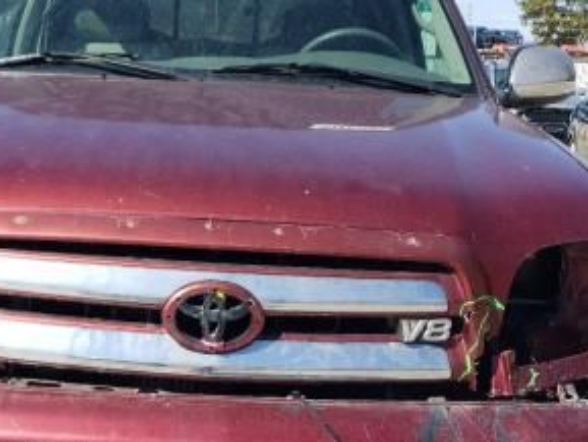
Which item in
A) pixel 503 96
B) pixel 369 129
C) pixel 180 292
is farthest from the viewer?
pixel 503 96

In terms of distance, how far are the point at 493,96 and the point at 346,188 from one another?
1372 mm

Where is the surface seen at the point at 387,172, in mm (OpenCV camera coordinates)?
(203, -106, 2290)

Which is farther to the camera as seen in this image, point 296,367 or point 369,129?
point 369,129

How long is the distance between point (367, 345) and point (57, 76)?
144 centimetres

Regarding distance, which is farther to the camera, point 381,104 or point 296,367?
point 381,104

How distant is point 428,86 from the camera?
334 centimetres

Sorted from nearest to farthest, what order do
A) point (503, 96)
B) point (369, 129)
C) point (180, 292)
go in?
point (180, 292), point (369, 129), point (503, 96)

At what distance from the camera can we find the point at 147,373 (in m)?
2.03

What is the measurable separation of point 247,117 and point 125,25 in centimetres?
103

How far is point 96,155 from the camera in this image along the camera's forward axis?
7.25 feet

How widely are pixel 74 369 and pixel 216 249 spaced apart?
0.38m

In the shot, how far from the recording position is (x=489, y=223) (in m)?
2.22

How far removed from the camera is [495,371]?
7.17ft

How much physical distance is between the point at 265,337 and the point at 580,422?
2.18 feet

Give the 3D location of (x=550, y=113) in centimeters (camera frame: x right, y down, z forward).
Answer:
(448, -188, 1869)

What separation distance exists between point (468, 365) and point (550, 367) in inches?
7.8

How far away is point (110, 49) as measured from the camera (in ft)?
11.0

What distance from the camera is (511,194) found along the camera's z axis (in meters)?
2.32

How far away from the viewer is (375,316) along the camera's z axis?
7.00 ft

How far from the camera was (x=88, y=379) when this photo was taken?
6.80ft

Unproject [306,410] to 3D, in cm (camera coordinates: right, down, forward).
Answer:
(2, 37, 201)

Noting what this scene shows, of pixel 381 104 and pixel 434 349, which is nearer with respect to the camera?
pixel 434 349
